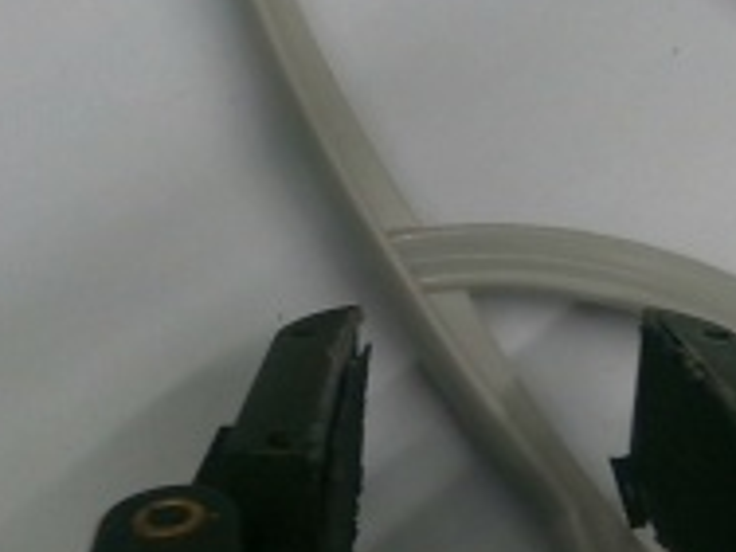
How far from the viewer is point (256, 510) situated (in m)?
0.072

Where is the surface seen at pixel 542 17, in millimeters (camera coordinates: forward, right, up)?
(146, 30, 44)

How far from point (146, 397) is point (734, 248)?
0.295ft

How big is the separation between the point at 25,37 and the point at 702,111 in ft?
0.374

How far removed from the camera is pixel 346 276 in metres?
0.119

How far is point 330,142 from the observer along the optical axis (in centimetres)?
13.6

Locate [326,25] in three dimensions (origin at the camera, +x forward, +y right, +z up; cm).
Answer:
(14.8, -0.7, 4.2)

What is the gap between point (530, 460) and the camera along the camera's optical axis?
0.096 meters

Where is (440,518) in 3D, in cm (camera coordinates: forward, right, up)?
(9.6, 0.8, -2.8)

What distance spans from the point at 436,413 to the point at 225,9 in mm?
85

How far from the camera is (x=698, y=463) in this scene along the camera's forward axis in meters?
0.080

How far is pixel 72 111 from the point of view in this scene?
14.3 cm

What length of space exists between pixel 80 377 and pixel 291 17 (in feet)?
0.226

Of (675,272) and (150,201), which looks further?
(150,201)

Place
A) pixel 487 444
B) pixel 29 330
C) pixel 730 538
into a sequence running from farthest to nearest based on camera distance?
1. pixel 29 330
2. pixel 487 444
3. pixel 730 538

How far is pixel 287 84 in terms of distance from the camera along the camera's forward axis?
0.141 m

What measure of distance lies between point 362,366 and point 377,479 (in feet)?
0.045

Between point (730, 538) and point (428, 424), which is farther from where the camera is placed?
point (428, 424)

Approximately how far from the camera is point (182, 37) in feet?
0.486

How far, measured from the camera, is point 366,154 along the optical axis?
0.445ft

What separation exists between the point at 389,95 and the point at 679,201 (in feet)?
0.163

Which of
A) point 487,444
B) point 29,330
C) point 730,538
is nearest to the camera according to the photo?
point 730,538

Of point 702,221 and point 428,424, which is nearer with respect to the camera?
point 428,424
